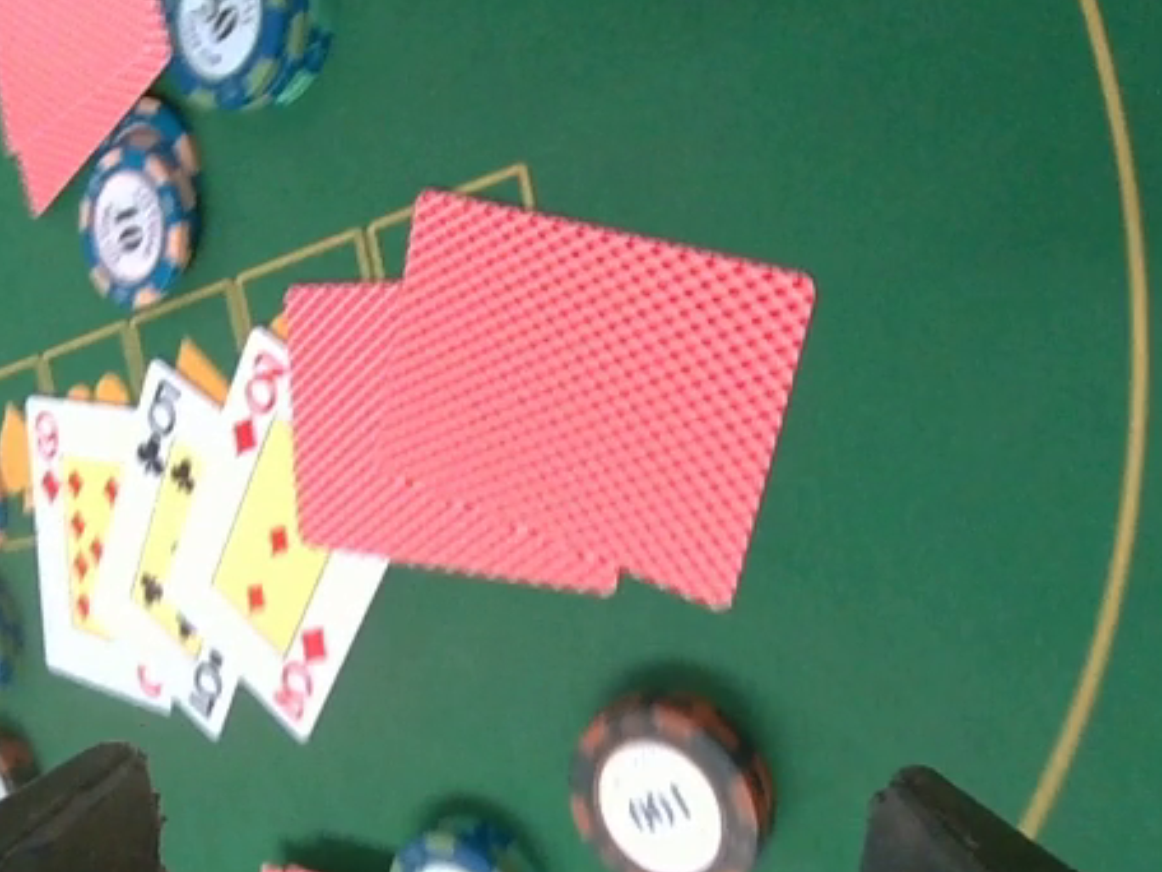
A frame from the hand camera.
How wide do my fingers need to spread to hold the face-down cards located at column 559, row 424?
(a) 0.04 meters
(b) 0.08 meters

(b)

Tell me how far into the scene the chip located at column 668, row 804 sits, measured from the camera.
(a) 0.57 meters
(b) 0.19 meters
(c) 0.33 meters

(b)

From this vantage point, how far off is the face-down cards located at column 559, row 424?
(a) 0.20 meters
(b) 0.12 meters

(a)

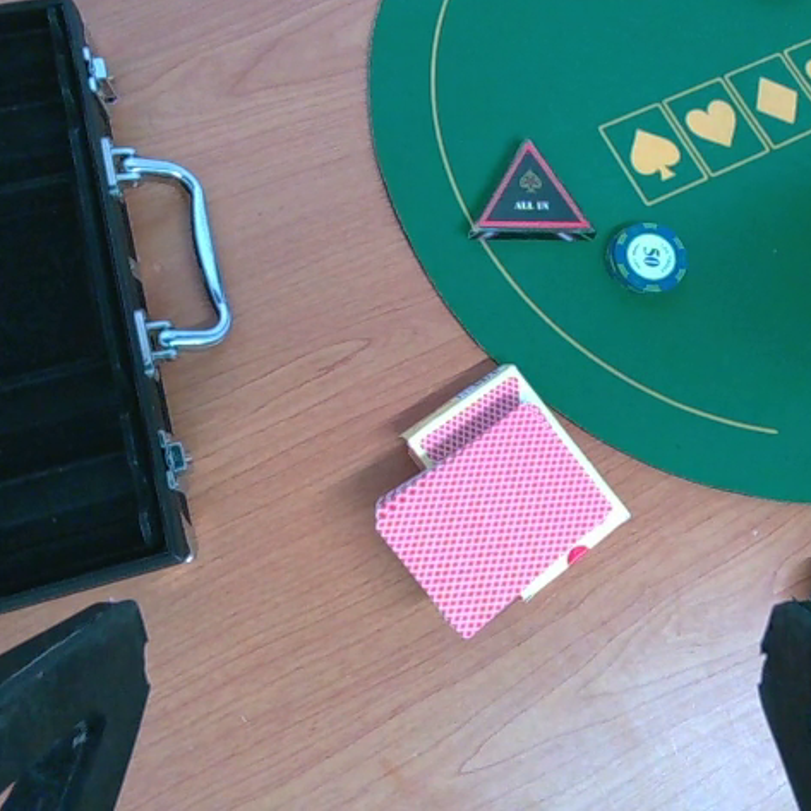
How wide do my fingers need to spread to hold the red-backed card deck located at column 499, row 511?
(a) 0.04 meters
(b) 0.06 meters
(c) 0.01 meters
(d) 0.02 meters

(b)

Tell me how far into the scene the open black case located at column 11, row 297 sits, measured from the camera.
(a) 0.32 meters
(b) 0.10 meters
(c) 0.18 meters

(a)

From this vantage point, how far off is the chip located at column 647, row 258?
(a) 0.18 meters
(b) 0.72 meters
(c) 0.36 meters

(c)

